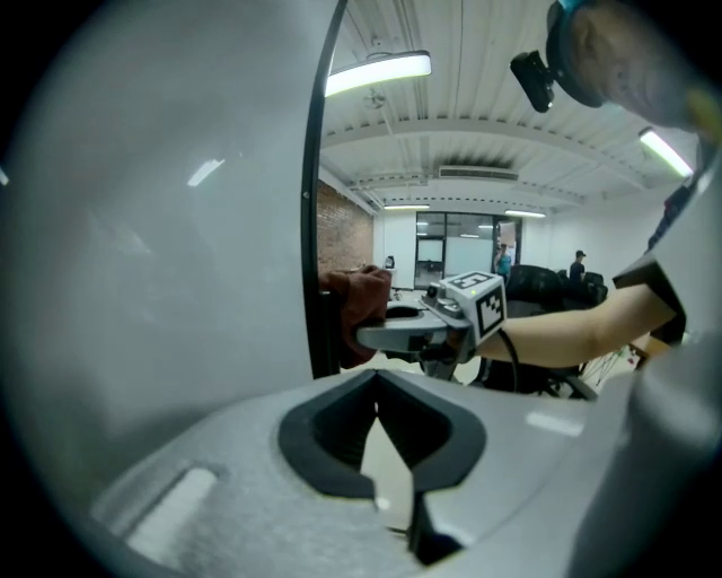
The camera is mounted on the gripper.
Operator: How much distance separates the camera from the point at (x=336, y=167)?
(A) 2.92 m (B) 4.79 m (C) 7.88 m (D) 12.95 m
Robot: (A)
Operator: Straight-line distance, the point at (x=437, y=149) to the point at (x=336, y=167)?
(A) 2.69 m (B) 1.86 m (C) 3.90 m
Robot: (B)
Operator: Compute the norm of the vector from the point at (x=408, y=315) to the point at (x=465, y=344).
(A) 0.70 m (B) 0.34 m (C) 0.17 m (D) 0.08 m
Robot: (D)
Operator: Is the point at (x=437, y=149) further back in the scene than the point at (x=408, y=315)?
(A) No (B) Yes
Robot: (B)
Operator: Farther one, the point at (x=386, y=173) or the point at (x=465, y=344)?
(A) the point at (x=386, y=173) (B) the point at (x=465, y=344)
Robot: (A)
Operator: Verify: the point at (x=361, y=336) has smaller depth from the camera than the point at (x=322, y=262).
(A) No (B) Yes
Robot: (B)
